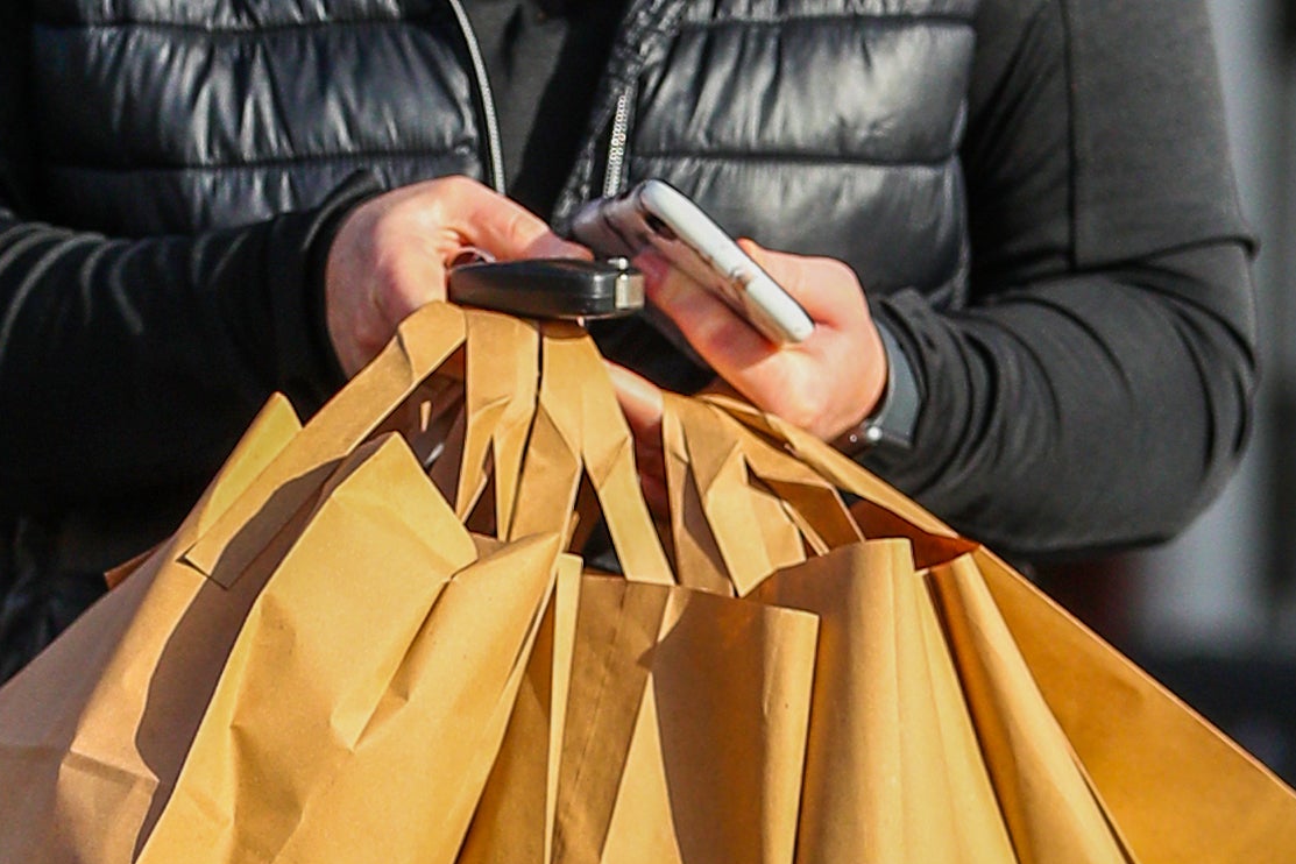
The distance between the lens and the white smartphone is 1.97 m.
From the lens, the black key fob is about 1.96 m away.
The camera is separated from the surface at <487, 665> by 1.91 m.
Seen from the camera, the surface at <253, 14> lies at a depth of 2.14 m.
The surface at <857, 743> lies at roughly 1.90 m from the camera.
From the lens, the surface at <661, 137> is about 2.13 m away.
